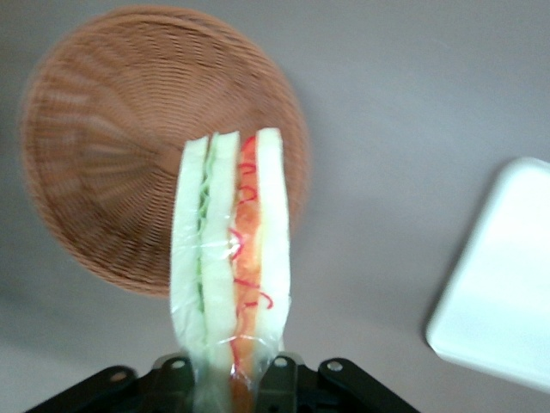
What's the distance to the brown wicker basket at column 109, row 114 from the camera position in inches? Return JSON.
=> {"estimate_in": 14.5}
